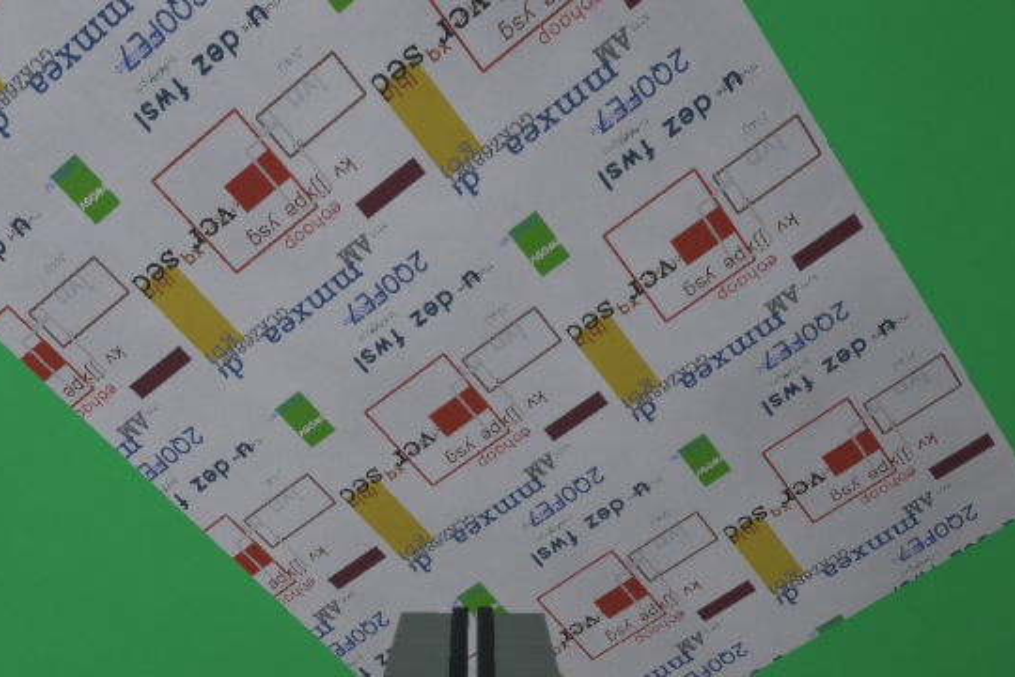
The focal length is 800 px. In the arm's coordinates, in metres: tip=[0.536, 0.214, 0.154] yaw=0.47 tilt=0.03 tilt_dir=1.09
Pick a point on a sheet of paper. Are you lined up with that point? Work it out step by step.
Sheet of paper: pixel (459, 309)
Spot straight below the gripper: (465, 334)
Offset right in the picture ≈ -0.002 m
Offset up in the picture ≈ 0.008 m
Picture right, in the arm's axes = (cos(yaw), sin(yaw)) = (cos(0.47), sin(0.47)) = (0.892, 0.453)
Picture up, in the arm's axes = (-sin(yaw), cos(yaw)) = (-0.453, 0.892)
Move = offset right × picture right + offset up × picture up = -0.002 × (0.892, 0.453) + 0.008 × (-0.453, 0.892) = (-0.005, 0.006) m
Target = tip + move = (0.536, 0.214) + (-0.005, 0.006) = (0.531, 0.220) m
Distance to move = √((-0.005)² + 0.006²) = 0.008 m
Lined up (within 0.02 m)? 0.008 < 0.02, so yes
